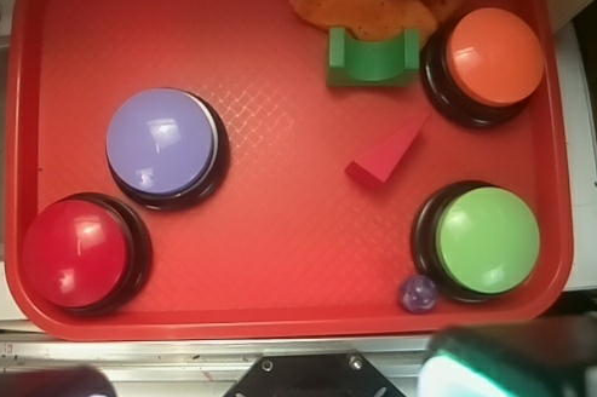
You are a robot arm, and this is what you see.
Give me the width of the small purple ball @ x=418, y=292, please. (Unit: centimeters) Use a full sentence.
The real width of the small purple ball @ x=418, y=292 is roughly 2.6 centimeters.
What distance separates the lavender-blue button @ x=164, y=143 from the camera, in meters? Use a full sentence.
The z-distance from the camera to the lavender-blue button @ x=164, y=143 is 0.262 meters.
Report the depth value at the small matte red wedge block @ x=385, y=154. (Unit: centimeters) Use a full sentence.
In this image, the depth of the small matte red wedge block @ x=385, y=154 is roughly 26.5 centimeters.
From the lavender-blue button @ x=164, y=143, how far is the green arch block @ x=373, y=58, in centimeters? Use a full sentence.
A string stretched from the lavender-blue button @ x=164, y=143 to the green arch block @ x=373, y=58 would measure 15.8 centimeters.
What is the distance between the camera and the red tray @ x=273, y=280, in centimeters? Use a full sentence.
The distance between the lens and the red tray @ x=273, y=280 is 28.9 centimeters.
